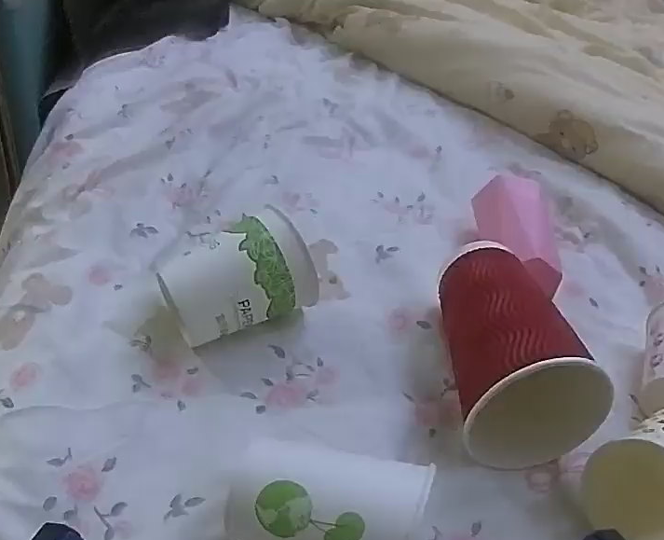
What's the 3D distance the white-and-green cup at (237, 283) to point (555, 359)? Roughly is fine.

Roughly 178 mm.

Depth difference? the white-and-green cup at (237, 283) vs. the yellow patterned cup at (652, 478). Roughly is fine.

Roughly 79 mm.

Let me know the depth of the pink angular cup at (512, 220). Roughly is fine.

Roughly 419 mm.

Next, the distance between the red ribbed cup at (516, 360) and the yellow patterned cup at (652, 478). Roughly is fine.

Roughly 97 mm.

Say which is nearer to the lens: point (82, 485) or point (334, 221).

Point (82, 485).

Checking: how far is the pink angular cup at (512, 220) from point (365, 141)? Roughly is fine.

Roughly 203 mm.

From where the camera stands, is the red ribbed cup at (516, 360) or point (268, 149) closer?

The red ribbed cup at (516, 360).

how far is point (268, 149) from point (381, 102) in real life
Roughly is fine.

Roughly 180 mm.

